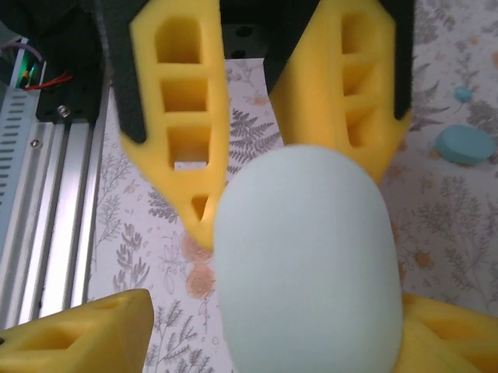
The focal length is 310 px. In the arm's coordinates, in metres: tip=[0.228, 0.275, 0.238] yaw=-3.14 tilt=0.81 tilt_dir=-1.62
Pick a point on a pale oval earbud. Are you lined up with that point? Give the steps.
Pale oval earbud: pixel (308, 287)
Spot straight below the gripper: (255, 301)
Offset right in the image: about 0.009 m
Offset up in the image: about 0.002 m
Image right, in the arm's axes = (cos(yaw), sin(yaw)) = (cos(-3.14), sin(-3.14)) = (-1.000, -0.002)
Image up, in the arm's axes = (-sin(yaw), cos(yaw)) = (0.002, -1.000)
Move = offset right * image right + offset up * image up = 0.009 * (-1.000, -0.002) + 0.002 * (0.002, -1.000) = (-0.009, -0.002) m
Target = tip + move = (0.228, 0.275) + (-0.009, -0.002) = (0.219, 0.273) m
Distance to move = sqrt((-0.009)^2 + (-0.002)^2) = 0.009 m
Lined up (within 0.02 m)? 0.009 < 0.02, so yes
